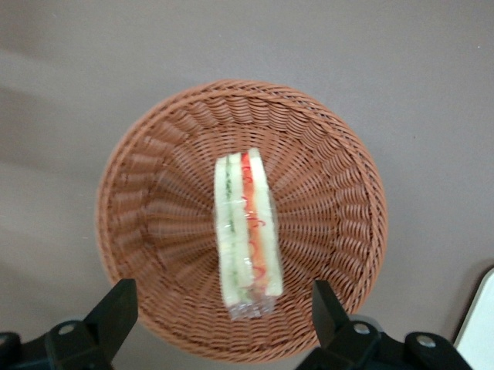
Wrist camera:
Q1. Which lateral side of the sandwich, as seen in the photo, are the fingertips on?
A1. left

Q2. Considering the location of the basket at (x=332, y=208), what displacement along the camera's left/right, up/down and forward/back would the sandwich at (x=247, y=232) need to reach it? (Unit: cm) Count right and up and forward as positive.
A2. +9.3, +1.5, +7.8

